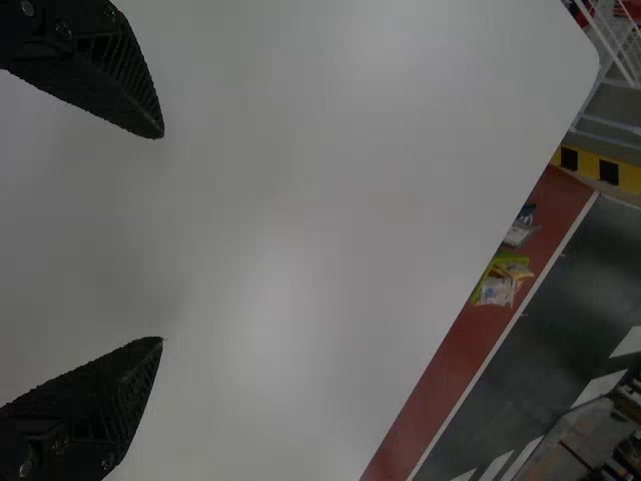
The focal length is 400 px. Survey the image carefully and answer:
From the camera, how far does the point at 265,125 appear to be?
0.267m

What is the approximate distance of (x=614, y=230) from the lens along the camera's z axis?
313.1 centimetres

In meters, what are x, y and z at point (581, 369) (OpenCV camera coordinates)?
(3.238, 1.643, 4.820)

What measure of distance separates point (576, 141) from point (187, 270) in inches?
83.50

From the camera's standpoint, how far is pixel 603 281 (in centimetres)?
359.7

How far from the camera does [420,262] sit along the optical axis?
0.437 meters

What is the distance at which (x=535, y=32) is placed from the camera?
35.8 centimetres

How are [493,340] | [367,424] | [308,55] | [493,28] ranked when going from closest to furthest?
[308,55] → [493,28] → [367,424] → [493,340]

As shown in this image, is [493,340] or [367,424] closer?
[367,424]

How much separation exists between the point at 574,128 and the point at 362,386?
1923mm

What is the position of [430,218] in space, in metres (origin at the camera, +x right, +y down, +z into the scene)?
(0.115, -0.018, 0.410)

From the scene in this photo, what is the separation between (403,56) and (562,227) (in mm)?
2742

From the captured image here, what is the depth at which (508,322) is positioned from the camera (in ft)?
9.379

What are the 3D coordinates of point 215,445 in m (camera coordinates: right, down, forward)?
(-0.109, 0.219, 0.409)

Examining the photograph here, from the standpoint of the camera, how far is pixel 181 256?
0.282 m

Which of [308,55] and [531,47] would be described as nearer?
[308,55]

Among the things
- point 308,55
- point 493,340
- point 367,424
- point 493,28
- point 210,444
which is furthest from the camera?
point 493,340

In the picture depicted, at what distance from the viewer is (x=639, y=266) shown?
399.7cm

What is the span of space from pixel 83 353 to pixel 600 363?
21.513 feet

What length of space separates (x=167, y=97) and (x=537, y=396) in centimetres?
513.5

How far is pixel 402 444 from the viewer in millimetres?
2922

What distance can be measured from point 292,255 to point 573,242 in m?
3.056

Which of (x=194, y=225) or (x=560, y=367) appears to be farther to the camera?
(x=560, y=367)
